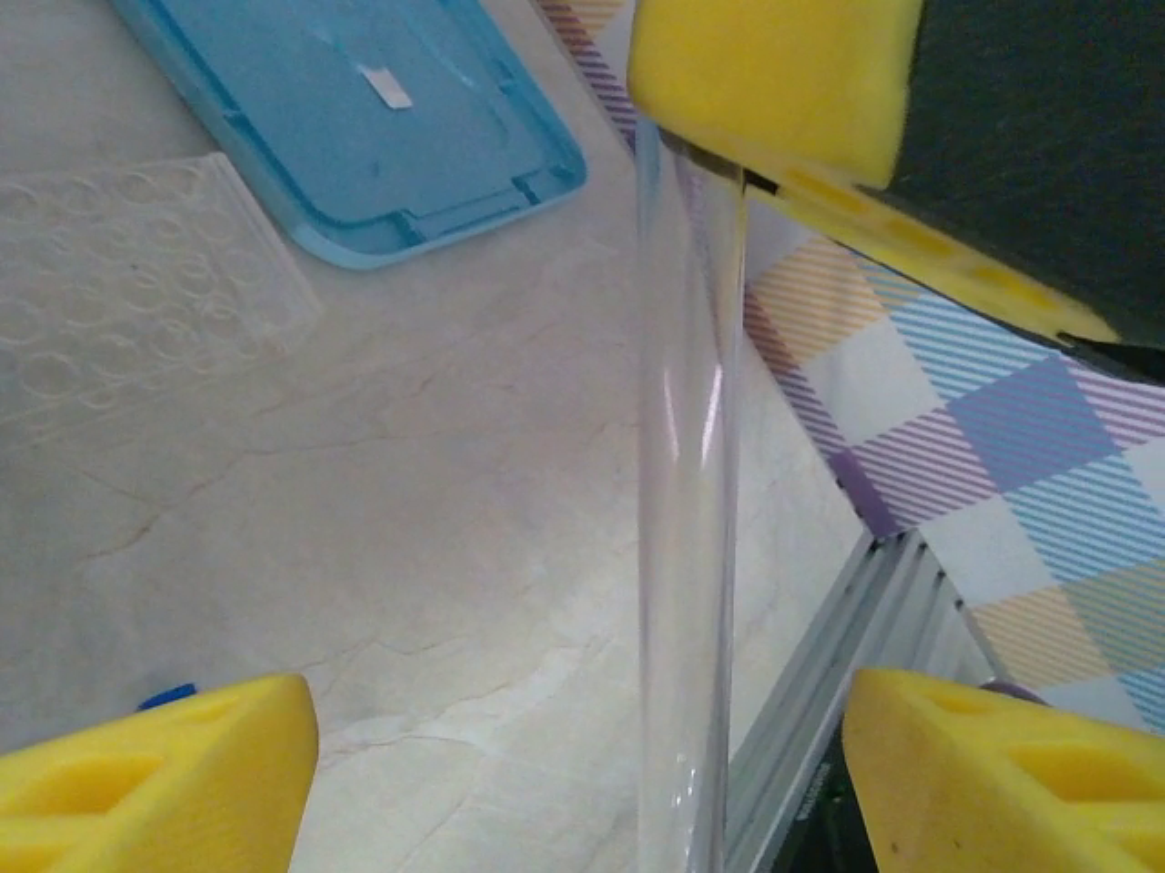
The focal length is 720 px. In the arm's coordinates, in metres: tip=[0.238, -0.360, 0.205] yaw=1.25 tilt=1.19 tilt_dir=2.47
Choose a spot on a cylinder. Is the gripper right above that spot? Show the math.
Cylinder: pixel (690, 511)
Where the gripper would land: (173, 832)
Offset right in the image ≈ 0.009 m
Offset up in the image ≈ 0.025 m
Image right, in the arm's axes = (cos(yaw), sin(yaw)) = (cos(1.25), sin(1.25)) = (0.315, 0.949)
Image up, in the arm's axes = (-sin(yaw), cos(yaw)) = (-0.949, 0.315)
Move = offset right × image right + offset up × image up = 0.009 × (0.315, 0.949) + 0.025 × (-0.949, 0.315) = (-0.021, 0.016) m
Goal = tip + move = (0.238, -0.360) + (-0.021, 0.016) = (0.217, -0.344) m
Distance to move = √((-0.021)² + 0.016²) = 0.026 m
Lined up (within 0.02 m)? 0.026 ≥ 0.02, so no
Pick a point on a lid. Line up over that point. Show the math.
Lid: pixel (348, 128)
Where the gripper would land: (173, 832)
Offset right in the image ≈ -0.014 m, ignoring height (the point only appears right of the landing spot because of the viewpoint)
Offset up in the image ≈ 0.317 m
Image right, in the arm's axes = (cos(yaw), sin(yaw)) = (cos(1.25), sin(1.25)) = (0.315, 0.949)
Image up, in the arm's axes = (-sin(yaw), cos(yaw)) = (-0.949, 0.315)
Move = offset right × image right + offset up × image up = -0.014 × (0.315, 0.949) + 0.317 × (-0.949, 0.315) = (-0.305, 0.087) m
Goal = tip + move = (0.238, -0.360) + (-0.305, 0.087) = (-0.067, -0.273) m
Distance to move = √((-0.305)² + 0.087²) = 0.317 m
Lined up to begin with (within 0.02 m)? 0.317 ≥ 0.02, so no
